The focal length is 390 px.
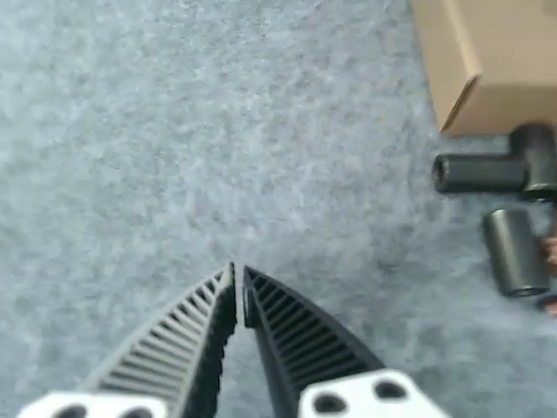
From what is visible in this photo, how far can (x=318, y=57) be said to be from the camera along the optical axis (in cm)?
22.4

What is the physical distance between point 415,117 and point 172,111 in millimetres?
130

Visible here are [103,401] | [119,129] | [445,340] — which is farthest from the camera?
[119,129]

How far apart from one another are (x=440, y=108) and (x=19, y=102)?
0.768 ft

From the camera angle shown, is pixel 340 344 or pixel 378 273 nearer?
pixel 340 344

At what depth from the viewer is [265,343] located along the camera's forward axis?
0.098 m

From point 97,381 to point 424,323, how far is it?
0.125 meters

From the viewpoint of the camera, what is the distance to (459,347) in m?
0.155

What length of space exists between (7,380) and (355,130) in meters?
0.196

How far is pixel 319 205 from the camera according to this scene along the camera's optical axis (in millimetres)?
185

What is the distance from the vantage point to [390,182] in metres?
0.187

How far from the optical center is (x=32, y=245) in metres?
0.190

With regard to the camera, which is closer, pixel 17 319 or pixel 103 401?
pixel 103 401

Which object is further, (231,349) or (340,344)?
(231,349)

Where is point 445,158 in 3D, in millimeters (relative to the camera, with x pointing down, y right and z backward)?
(-24, 75, -175)

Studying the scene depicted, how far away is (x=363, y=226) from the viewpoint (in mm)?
179

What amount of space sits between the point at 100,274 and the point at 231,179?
0.246ft

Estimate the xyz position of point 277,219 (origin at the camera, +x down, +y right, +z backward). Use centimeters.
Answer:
(0.4, 0.0, -18.4)

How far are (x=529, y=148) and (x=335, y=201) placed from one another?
3.45 inches

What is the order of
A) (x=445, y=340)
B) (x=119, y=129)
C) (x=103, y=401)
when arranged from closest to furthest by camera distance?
(x=103, y=401) → (x=445, y=340) → (x=119, y=129)

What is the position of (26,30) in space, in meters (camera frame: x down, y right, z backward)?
(-0.119, -0.165, -0.258)

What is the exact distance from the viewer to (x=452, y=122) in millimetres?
187

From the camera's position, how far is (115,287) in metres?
0.177
